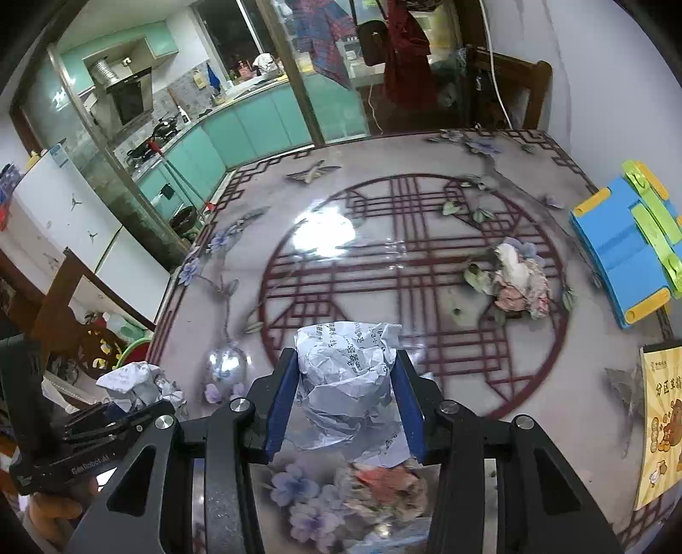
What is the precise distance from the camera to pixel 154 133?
172.9cm

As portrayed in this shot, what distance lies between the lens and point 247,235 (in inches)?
18.40

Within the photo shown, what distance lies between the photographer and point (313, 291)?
349mm

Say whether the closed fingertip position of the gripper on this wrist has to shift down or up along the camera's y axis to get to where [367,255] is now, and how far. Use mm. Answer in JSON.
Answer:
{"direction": "up", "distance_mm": 82}

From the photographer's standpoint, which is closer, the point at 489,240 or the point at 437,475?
the point at 437,475

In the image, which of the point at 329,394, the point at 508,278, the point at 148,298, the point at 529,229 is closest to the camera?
the point at 329,394

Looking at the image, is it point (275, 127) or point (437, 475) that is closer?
point (437, 475)

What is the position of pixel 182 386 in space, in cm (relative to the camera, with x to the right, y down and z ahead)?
(-23.4, 14.5, 31.5)

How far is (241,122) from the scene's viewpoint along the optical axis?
2.13 meters

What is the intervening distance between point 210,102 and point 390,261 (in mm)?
3304

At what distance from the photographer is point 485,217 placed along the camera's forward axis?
34.5 cm

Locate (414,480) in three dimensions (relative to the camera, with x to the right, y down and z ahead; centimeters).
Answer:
(5.4, 14.4, 15.3)

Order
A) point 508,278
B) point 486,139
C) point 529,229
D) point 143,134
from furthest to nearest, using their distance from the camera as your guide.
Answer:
point 143,134
point 486,139
point 529,229
point 508,278

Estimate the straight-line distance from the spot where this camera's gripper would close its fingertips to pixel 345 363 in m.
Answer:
0.02

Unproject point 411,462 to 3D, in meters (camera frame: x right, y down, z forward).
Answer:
(0.067, 0.166, 0.204)

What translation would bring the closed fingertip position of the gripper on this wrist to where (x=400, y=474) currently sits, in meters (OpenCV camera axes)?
(0.041, 0.099, 0.023)

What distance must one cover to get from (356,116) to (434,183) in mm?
814

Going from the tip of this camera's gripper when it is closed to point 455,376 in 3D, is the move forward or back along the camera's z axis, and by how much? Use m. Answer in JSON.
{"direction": "forward", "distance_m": 0.112}

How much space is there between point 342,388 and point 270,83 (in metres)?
2.83

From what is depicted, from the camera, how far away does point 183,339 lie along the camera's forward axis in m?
0.37

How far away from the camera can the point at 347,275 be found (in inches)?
13.75

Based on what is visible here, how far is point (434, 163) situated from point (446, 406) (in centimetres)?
49.7

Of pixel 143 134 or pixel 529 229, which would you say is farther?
pixel 143 134

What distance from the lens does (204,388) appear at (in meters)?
0.31

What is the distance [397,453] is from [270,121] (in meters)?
2.77

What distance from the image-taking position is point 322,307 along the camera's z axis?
332mm

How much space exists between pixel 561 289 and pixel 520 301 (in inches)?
3.75
